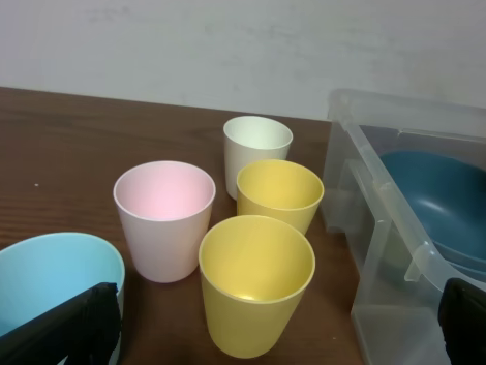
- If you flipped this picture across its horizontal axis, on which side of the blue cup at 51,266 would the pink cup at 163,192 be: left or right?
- Right.
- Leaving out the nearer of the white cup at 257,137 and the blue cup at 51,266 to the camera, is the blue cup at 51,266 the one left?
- No.
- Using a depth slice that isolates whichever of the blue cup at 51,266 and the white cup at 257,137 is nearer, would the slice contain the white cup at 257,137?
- No.
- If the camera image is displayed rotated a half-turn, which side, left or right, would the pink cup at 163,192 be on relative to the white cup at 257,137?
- Right.
